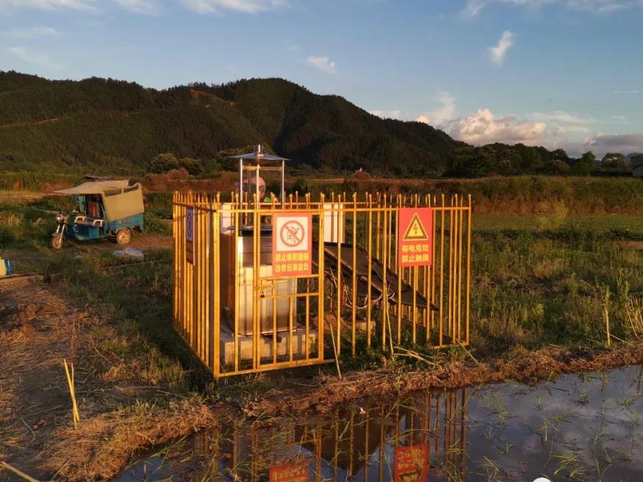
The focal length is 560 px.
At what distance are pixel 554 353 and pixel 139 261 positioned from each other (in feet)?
32.4

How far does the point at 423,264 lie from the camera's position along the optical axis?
6.85m

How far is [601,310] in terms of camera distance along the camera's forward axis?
8.63 metres

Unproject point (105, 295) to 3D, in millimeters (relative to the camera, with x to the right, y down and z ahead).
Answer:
(-3840, 959, 9854)

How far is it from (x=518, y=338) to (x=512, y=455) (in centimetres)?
320

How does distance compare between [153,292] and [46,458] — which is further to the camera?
[153,292]

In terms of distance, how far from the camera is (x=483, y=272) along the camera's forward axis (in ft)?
39.3

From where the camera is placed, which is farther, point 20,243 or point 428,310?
point 20,243

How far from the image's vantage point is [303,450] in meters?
4.57

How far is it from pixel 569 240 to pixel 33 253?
1523cm

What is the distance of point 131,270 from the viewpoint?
1192 cm

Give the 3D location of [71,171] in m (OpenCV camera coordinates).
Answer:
(-26.48, -7.36, 58.48)

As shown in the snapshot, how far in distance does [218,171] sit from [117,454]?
49037 mm

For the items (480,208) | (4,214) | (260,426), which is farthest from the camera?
(480,208)

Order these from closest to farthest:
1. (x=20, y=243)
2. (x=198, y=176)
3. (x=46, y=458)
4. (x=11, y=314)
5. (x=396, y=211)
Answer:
(x=46, y=458) < (x=396, y=211) < (x=11, y=314) < (x=20, y=243) < (x=198, y=176)

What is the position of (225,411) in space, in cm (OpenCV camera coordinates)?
(-88, 156, 512)

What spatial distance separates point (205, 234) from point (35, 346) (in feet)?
9.58

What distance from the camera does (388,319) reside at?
683cm

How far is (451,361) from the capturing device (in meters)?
6.20

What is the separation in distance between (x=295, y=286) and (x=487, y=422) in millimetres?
2533

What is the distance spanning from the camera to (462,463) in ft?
14.4

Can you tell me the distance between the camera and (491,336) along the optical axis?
7.61m

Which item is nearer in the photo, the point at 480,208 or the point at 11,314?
the point at 11,314
